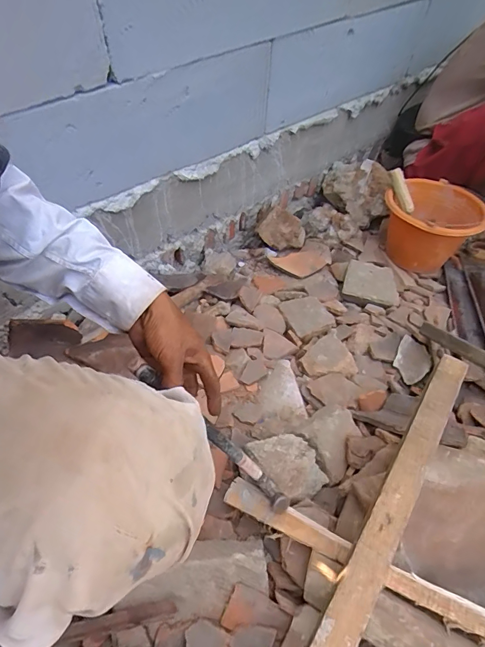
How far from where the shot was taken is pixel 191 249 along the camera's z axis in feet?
3.516

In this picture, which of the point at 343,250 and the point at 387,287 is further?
the point at 343,250

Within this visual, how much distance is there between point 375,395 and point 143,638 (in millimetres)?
517

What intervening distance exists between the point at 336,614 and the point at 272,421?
35.2 cm

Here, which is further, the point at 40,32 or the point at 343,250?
the point at 343,250

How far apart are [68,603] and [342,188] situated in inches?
48.47

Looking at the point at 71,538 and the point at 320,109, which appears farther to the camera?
the point at 320,109

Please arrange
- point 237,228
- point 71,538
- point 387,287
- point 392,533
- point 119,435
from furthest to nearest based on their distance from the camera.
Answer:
point 237,228
point 387,287
point 392,533
point 119,435
point 71,538

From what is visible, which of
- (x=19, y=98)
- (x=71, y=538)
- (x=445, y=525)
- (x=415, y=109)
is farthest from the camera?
(x=415, y=109)

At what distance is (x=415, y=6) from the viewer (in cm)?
103.9

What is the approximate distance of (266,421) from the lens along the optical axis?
0.719m

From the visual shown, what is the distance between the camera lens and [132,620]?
0.476 m

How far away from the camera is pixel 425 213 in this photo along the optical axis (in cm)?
116.1

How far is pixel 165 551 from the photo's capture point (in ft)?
0.629

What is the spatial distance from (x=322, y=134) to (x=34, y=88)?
80.1 centimetres

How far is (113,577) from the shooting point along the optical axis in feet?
0.571

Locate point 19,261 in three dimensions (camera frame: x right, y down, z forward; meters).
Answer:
(-0.232, -0.065, 0.415)

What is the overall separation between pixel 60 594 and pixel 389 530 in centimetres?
37.1

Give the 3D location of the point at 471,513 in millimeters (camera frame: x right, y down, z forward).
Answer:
(310, 256, 537)

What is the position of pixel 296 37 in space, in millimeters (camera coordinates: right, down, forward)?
(111, -588, 819)

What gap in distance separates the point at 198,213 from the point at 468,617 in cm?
90.5

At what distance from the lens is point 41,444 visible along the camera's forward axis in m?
0.179

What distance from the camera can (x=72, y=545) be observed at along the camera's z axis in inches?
6.54
